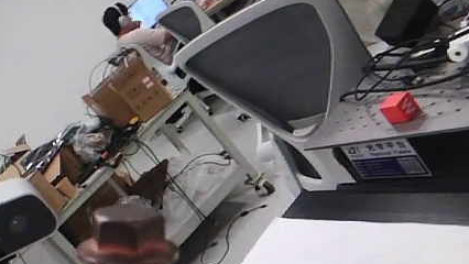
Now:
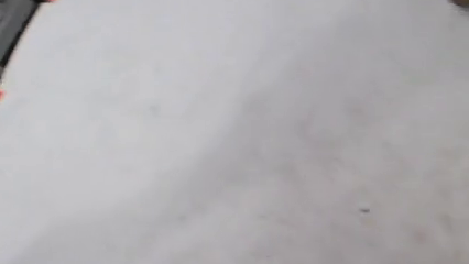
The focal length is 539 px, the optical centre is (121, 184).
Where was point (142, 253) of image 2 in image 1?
out of view
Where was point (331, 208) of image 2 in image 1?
out of view
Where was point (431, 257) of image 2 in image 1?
out of view
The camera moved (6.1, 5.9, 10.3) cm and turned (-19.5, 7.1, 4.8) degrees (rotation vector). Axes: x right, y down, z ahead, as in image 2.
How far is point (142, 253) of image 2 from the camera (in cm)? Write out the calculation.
Match in image 1: out of view, so can't triangulate
Depth ≈ 46.6 cm
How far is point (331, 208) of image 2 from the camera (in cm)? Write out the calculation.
Match in image 1: out of view, so can't triangulate
Depth ≈ 36.2 cm
